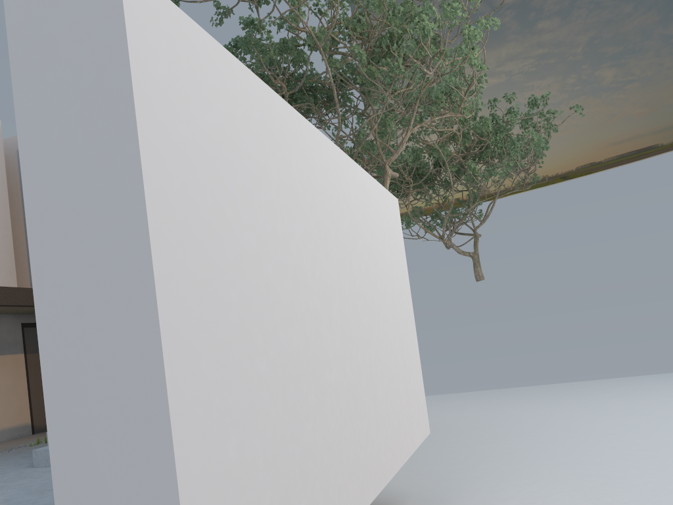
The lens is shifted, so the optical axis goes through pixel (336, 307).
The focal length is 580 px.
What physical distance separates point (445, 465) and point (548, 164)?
13.4m

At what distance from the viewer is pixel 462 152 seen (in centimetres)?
1485

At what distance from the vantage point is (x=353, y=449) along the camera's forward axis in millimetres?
3430

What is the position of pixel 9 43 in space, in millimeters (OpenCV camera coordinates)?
(-1137, -919, 2018)

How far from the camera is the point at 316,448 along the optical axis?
2884mm

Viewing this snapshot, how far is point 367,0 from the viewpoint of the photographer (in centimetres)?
743

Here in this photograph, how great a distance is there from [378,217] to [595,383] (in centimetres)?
966

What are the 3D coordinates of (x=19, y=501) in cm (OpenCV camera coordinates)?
(-245, 150, 449)

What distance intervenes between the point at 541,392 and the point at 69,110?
11960 millimetres

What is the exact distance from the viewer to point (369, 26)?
710 cm

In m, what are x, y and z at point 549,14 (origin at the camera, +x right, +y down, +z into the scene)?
(6.42, -8.85, 17.51)

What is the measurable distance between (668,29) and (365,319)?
15982 mm

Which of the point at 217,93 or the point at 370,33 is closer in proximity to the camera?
the point at 217,93

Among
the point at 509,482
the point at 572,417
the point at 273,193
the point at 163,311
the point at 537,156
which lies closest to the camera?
the point at 163,311

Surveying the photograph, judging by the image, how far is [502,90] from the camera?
18.5 m

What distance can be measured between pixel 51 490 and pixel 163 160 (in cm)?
386

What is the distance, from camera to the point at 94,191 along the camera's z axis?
1.90 meters

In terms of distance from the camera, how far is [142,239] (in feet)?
6.02

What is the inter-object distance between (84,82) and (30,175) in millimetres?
366

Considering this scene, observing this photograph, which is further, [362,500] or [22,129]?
[362,500]

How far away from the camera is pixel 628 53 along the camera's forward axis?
1609 centimetres

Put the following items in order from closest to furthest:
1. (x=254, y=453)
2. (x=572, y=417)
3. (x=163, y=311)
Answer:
(x=163, y=311)
(x=254, y=453)
(x=572, y=417)

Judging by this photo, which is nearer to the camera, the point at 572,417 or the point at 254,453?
the point at 254,453
